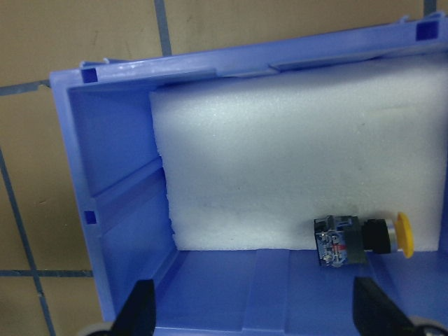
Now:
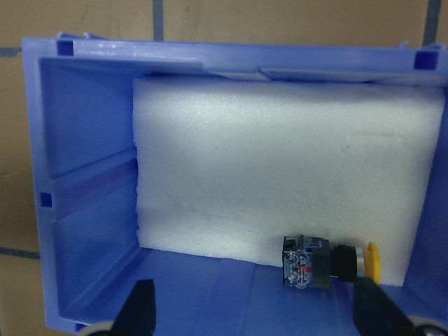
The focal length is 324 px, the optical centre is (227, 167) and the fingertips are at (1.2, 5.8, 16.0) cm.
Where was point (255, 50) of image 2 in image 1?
[263, 48]
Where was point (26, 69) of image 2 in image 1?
[57, 100]
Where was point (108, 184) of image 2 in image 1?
[142, 195]
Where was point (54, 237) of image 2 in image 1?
[102, 251]
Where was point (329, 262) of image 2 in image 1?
[361, 238]
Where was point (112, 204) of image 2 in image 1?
[147, 213]
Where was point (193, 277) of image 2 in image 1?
[233, 271]
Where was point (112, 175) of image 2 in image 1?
[144, 186]
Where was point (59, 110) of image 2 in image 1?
[90, 133]
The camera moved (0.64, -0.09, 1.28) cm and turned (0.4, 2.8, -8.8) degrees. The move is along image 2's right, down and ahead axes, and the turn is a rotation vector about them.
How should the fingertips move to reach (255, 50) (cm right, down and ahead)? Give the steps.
In image 1: (263, 48)
Lens distortion: small
With the camera's turn undone = (263, 48) rotated by (-0.4, -2.8, 8.8) degrees = (264, 57)
Parallax in x = 264 - 255 = 9 px, too small to triangulate
Depth ≈ 16.5 cm
Right of the camera = (x - centre x) * depth / focal length = (255 - 227) * 16.5 / 324 = 1.4 cm
Down from the camera = (y - centre y) * depth / focal length = (50 - 167) * 16.5 / 324 = -6.0 cm
From the fingertips = (right, down, depth) - fingertips = (1.4, -6.0, 16.5) - (1.2, 5.8, 16.0) = (0.2, -11.8, 0.5) cm
Would closing now pinch that exact spot? no
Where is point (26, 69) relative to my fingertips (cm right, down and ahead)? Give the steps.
In image 1: (57, 100)
Lens distortion: small
With the camera's turn undone = (57, 100) rotated by (-0.4, -2.8, 8.8) degrees = (49, 74)
Parallax in x = 49 - 26 = 23 px
Pixels from centre = 49 - 227 = -178 px
Depth = (focal length * move right - pixels from centre * move ahead) / parallax = (324 * 0.64 - (-178) * 1.28) / 23 = (207.36 - (-227.84)) / 23 = 435.2 / 23 = 18.9 cm
Right of the camera = (x - centre x) * depth / focal length = (26 - 227) * 18.9 / 324 = -11.7 cm
Down from the camera = (y - centre y) * depth / focal length = (69 - 167) * 18.9 / 324 = -5.7 cm
From the fingertips = (right, down, depth) - fingertips = (-11.7, -5.7, 18.9) - (1.2, 5.8, 16.0) = (-12.9, -11.5, 2.9) cm
Would closing now pinch that exact spot? no
